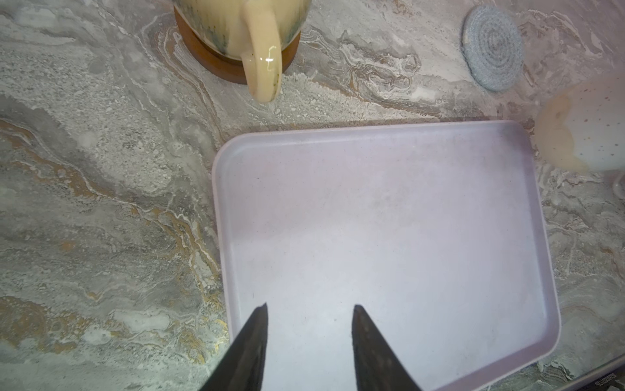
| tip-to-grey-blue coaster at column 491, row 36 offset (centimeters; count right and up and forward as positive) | [23.9, 13.0, 28.1] |
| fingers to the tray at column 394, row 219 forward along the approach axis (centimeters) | 13.3 |
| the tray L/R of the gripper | right |
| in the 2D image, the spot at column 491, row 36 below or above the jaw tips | above |
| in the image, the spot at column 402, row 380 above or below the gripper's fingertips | below |
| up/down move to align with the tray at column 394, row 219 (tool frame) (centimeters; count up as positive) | -4.1 |
